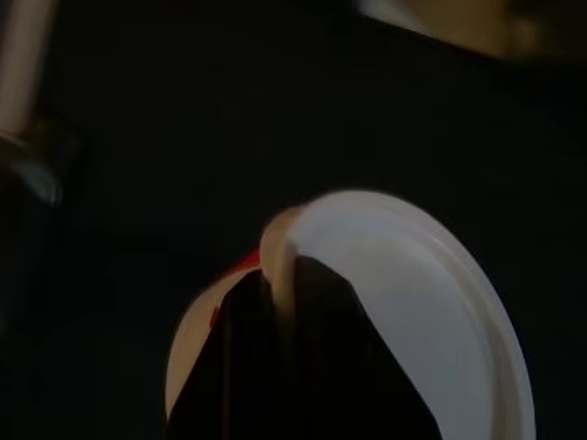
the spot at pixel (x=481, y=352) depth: 14.2 centimeters
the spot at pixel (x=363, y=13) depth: 57.9 centimeters
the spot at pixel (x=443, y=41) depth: 59.4 centimeters
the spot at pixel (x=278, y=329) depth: 8.6 centimeters
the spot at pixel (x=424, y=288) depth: 14.2 centimeters
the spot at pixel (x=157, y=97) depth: 55.5 centimeters
